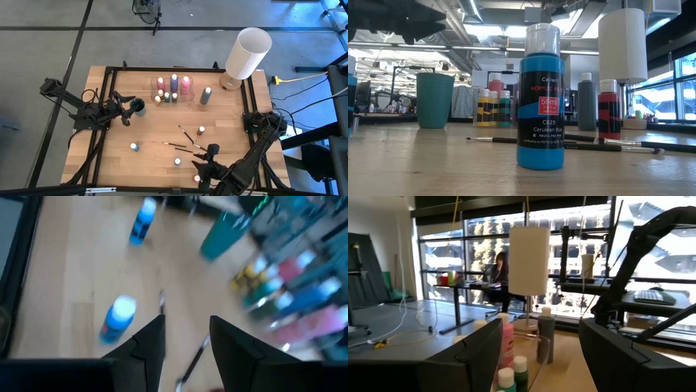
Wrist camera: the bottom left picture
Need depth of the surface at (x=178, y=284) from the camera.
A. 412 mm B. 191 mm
A
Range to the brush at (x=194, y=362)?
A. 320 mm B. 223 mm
A
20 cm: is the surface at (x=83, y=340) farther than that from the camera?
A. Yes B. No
A
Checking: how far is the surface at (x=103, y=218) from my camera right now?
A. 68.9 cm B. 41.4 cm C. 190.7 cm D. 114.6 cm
B
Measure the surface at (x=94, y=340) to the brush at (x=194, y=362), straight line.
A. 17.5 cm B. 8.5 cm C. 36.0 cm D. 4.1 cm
A
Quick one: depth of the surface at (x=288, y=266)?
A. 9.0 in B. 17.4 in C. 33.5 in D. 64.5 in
B
